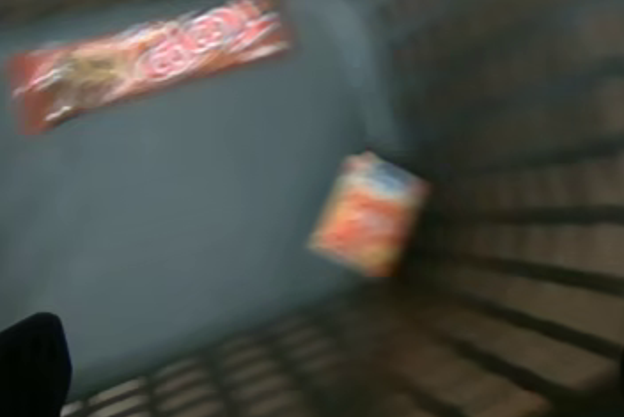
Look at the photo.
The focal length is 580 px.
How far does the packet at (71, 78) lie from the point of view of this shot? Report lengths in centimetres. 35.8 cm
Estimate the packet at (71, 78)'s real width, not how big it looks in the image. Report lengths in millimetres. 44 mm
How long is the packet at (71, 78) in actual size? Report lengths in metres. 0.179 m
